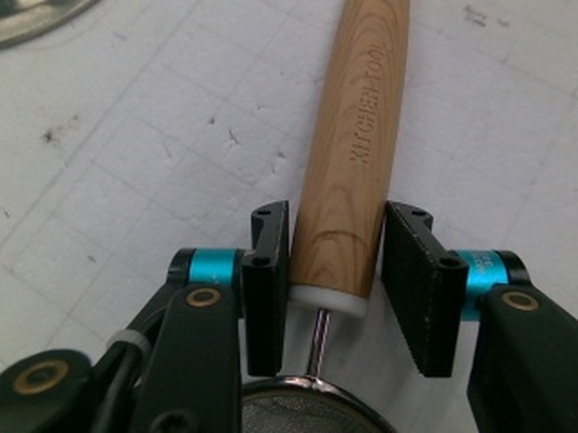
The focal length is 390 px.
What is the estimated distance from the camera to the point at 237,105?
0.413 feet

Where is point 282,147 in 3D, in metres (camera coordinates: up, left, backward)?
(0.021, 0.002, -0.121)

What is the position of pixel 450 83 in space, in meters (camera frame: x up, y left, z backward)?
(0.043, -0.052, -0.125)

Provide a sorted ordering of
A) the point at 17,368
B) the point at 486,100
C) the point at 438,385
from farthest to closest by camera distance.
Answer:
1. the point at 486,100
2. the point at 438,385
3. the point at 17,368

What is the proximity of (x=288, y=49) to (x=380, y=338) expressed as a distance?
0.316 feet

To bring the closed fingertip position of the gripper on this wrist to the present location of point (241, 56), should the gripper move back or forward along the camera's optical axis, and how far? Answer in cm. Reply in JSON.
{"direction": "forward", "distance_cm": 1.9}

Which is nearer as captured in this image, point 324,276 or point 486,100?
point 324,276

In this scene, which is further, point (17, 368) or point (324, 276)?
point (324, 276)

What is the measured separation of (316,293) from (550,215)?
0.261ft

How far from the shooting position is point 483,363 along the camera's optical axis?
0.07 meters

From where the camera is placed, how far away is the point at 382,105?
0.09 metres

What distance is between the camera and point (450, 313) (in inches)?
2.62

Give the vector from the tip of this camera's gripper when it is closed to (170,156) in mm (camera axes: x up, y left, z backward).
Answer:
(25, 50, -10)

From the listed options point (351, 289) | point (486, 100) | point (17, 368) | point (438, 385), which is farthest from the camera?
point (486, 100)

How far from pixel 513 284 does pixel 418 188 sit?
47 mm

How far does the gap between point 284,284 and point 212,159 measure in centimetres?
5.8

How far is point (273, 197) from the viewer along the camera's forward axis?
11.6 cm

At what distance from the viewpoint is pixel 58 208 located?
0.12 meters

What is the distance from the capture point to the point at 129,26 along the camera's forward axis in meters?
0.14

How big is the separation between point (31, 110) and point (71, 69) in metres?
0.02

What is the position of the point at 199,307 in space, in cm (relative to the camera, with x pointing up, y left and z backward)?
(-1.5, 1.5, -6.4)

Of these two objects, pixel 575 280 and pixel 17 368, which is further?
pixel 575 280

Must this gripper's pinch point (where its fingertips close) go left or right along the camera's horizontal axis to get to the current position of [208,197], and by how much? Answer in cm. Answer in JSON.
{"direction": "left", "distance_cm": 3.7}

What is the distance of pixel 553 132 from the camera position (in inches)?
4.66

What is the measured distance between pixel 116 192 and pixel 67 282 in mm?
29

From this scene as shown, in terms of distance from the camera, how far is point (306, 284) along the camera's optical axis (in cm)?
7.7

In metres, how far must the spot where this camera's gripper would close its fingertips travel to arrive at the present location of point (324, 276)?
0.04
